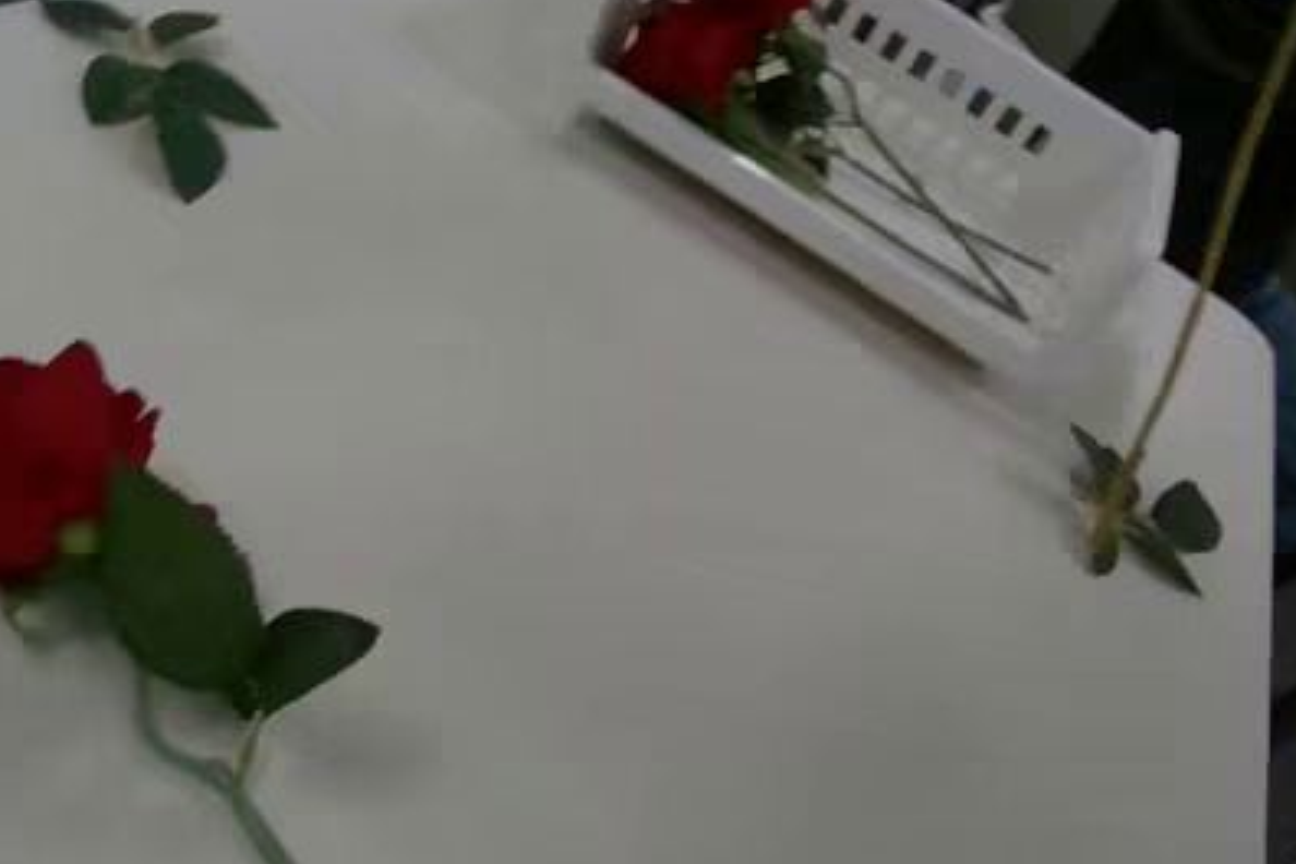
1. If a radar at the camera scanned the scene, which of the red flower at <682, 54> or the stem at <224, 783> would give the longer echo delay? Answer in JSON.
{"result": "the red flower"}
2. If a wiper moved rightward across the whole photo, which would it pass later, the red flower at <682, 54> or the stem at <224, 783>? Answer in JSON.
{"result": "the red flower"}
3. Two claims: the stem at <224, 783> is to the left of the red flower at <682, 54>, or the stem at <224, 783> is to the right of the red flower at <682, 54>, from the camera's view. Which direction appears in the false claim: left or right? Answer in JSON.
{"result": "right"}
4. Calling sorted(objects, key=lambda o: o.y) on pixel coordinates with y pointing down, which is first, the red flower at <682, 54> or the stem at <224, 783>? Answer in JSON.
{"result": "the red flower"}
